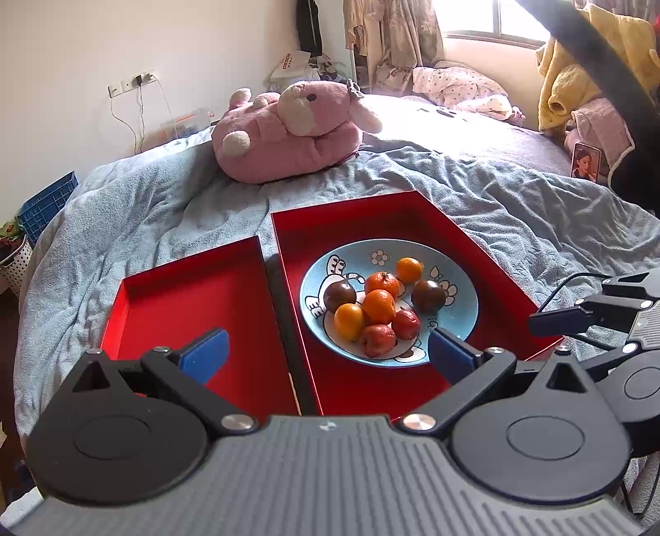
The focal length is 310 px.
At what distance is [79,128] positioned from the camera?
4.447 feet

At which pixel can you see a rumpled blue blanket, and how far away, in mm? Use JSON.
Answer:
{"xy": [515, 214], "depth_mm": 495}

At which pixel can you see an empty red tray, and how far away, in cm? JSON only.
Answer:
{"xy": [194, 288], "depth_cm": 41.8}

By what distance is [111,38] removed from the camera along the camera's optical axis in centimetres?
121.7

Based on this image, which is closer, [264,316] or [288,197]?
[264,316]

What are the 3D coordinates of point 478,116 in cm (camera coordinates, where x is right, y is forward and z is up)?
(67.4, 117.0, 64.2)

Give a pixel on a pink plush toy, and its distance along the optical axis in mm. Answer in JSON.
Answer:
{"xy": [288, 132], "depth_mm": 655}

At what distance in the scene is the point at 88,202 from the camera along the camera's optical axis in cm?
47.8

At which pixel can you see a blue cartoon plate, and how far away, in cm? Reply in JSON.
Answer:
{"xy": [457, 288], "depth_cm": 35.2}

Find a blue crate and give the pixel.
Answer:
(45, 202)

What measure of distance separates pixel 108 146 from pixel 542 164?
7.555 ft

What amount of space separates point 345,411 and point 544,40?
93.53 inches

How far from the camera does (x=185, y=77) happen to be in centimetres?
172.3

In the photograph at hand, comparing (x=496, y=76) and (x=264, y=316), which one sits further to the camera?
(x=496, y=76)

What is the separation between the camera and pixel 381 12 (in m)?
1.86

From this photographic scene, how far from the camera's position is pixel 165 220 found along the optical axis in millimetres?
593

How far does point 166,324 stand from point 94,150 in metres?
1.91

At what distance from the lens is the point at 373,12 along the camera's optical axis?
71.78 inches

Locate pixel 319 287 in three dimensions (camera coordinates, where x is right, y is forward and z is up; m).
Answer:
(-0.011, 0.375, -0.034)

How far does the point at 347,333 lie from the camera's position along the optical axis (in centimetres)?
30.7

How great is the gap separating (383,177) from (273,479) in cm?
64.4

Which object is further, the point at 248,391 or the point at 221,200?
the point at 221,200
